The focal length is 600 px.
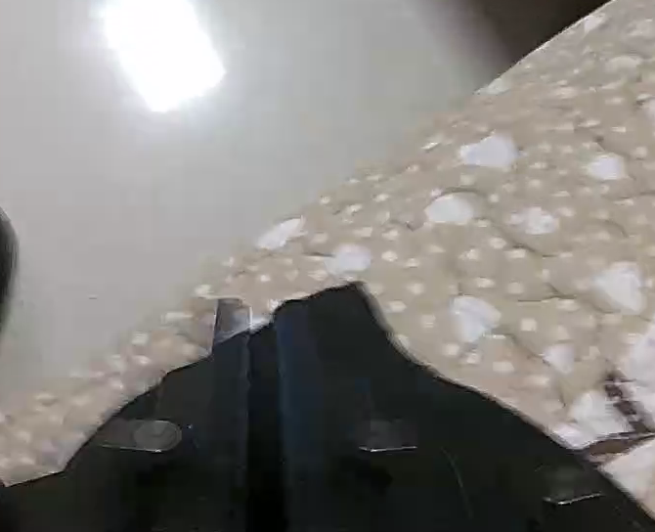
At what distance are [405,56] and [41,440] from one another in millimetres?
438

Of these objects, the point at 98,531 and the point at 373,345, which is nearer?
the point at 98,531

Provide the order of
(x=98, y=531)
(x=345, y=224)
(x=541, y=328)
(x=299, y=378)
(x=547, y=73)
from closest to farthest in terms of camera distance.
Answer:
1. (x=98, y=531)
2. (x=299, y=378)
3. (x=541, y=328)
4. (x=345, y=224)
5. (x=547, y=73)

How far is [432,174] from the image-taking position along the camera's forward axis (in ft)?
0.57

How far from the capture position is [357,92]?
1.585 feet

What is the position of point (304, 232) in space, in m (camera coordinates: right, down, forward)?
(-0.007, -0.010, 0.177)

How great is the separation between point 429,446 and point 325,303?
5.3cm

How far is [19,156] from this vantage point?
42.7cm

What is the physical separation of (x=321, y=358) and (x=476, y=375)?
49 mm

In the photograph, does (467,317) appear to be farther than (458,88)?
No

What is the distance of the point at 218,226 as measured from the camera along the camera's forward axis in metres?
0.46

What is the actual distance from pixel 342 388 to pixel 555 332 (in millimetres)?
68

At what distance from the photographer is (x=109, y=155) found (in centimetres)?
44.3

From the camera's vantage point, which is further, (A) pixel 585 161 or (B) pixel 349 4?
(B) pixel 349 4

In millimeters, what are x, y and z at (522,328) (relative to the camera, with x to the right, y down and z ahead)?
(49, 17, 145)

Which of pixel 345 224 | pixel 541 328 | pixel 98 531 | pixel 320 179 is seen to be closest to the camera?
pixel 98 531

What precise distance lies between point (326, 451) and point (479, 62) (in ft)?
1.60

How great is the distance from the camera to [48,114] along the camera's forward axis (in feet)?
1.42

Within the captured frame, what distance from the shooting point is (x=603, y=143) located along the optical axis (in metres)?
0.16

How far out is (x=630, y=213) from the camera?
152 millimetres

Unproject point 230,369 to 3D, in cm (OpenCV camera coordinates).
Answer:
(-1.7, 1.9, 10.8)

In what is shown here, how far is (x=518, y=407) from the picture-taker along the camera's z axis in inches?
5.43

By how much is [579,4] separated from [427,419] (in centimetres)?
57.3
